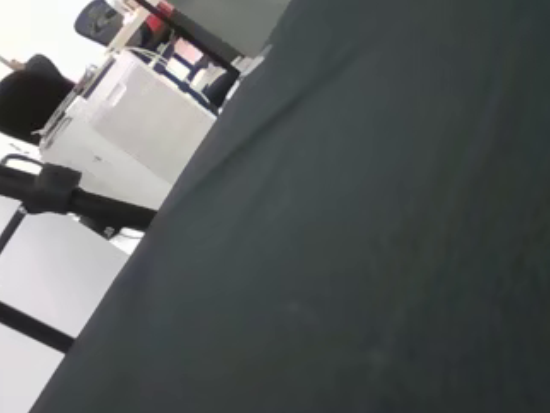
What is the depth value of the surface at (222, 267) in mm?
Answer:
529 mm.
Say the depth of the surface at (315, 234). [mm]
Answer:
427 mm.
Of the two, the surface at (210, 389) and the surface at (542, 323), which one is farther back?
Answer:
The surface at (210, 389).
